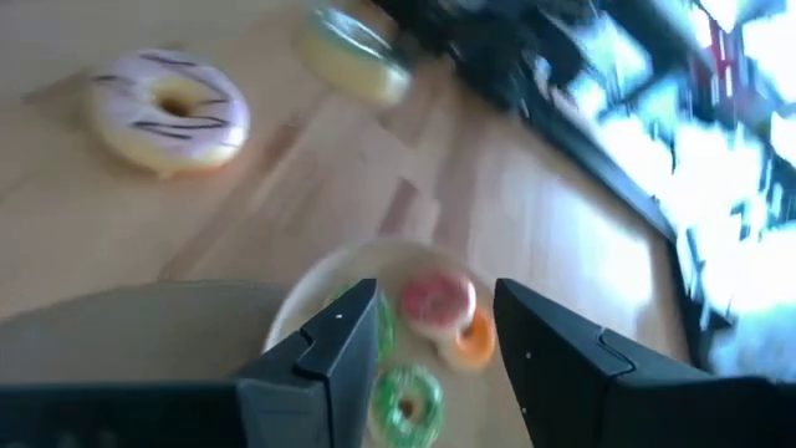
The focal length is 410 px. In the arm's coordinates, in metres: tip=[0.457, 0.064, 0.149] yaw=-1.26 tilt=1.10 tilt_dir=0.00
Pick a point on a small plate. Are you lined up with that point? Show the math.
Small plate: pixel (485, 423)
Where the gripper would land if it went straight down: (274, 409)
Offset right in the image ≈ 0.138 m
Offset up in the image ≈ 0.006 m (measured parallel to the ground, though from here the point appears below the landing spot)
Image right, in the arm's axes = (cos(yaw), sin(yaw)) = (cos(-1.26), sin(-1.26)) = (0.306, -0.952)
Image up, in the arm's axes = (-sin(yaw), cos(yaw)) = (0.952, 0.306)
Move = offset right · image right + offset up · image up = 0.138 · (0.306, -0.952) + 0.006 · (0.952, 0.306) = (0.048, -0.130) m
Target = tip + move = (0.457, 0.064) + (0.048, -0.130) = (0.505, -0.066) m
Distance to move = √(0.048² + (-0.130)²) = 0.139 m
Lined up (within 0.02 m)? 0.139 ≥ 0.02, so no
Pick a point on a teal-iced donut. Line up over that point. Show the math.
Teal-iced donut: pixel (407, 406)
Where the gripper would land if it went straight down: (274, 409)
Offset right in the image ≈ 0.068 m
Offset up in the image ≈ 0.005 m
Image right, in the arm's axes = (cos(yaw), sin(yaw)) = (cos(-1.26), sin(-1.26)) = (0.306, -0.952)
Image up, in the arm's axes = (-sin(yaw), cos(yaw)) = (0.952, 0.306)
Move = offset right · image right + offset up · image up = 0.068 · (0.306, -0.952) + 0.005 · (0.952, 0.306) = (0.026, -0.063) m
Target = tip + move = (0.457, 0.064) + (0.026, -0.063) = (0.483, 0.001) m
Distance to move = √(0.026² + (-0.063)²) = 0.068 m
Lined up before moving (within 0.02 m)? 0.068 ≥ 0.02, so no
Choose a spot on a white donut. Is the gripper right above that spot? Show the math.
White donut: pixel (169, 110)
Where the gripper would land if it went straight down: (274, 409)
Offset right in the image ≈ -0.102 m
Offset up in the image ≈ 0.150 m
Image right, in the arm's axes = (cos(yaw), sin(yaw)) = (cos(-1.26), sin(-1.26)) = (0.306, -0.952)
Image up, in the arm's axes = (-sin(yaw), cos(yaw)) = (0.952, 0.306)
Move = offset right · image right + offset up · image up = -0.102 · (0.306, -0.952) + 0.150 · (0.952, 0.306) = (0.112, 0.143) m
Target = tip + move = (0.457, 0.064) + (0.112, 0.143) = (0.569, 0.207) m
Distance to move = √(0.112² + 0.143²) = 0.182 m
Lined up (within 0.02 m)? 0.182 ≥ 0.02, so no
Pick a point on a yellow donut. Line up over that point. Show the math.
Yellow donut: pixel (343, 51)
Where the gripper would land if it went straight down: (274, 409)
Offset right in the image ≈ -0.025 m (measured parallel to the ground, though from here the point appears right of the landing spot)
Offset up in the image ≈ 0.165 m
Image right, in the arm's axes = (cos(yaw), sin(yaw)) = (cos(-1.26), sin(-1.26)) = (0.306, -0.952)
Image up, in the arm's axes = (-sin(yaw), cos(yaw)) = (0.952, 0.306)
Move = offset right · image right + offset up · image up = -0.025 · (0.306, -0.952) + 0.165 · (0.952, 0.306) = (0.149, 0.074) m
Target = tip + move = (0.457, 0.064) + (0.149, 0.074) = (0.606, 0.138) m
Distance to move = √(0.149² + 0.074²) = 0.166 m
Lined up before moving (within 0.02 m)? 0.166 ≥ 0.02, so no
